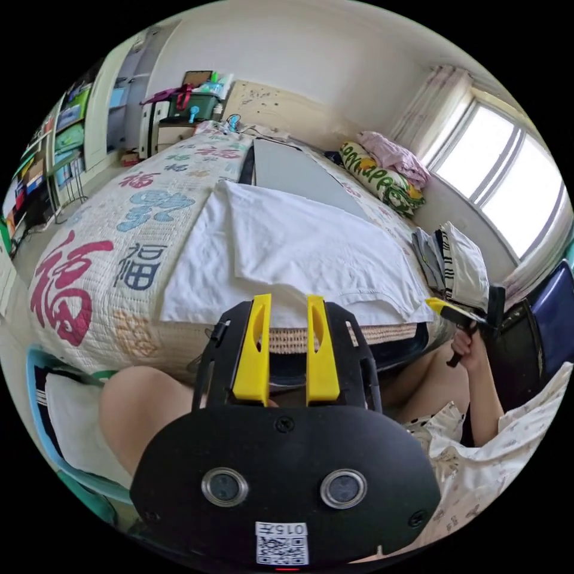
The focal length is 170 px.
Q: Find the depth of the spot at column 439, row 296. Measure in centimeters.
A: About 69.0 cm from the camera.
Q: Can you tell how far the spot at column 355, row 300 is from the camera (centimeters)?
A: 37.7 cm or so.
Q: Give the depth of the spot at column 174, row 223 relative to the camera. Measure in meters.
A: About 0.331 m from the camera.
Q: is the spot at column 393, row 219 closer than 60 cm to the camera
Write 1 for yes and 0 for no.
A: 0
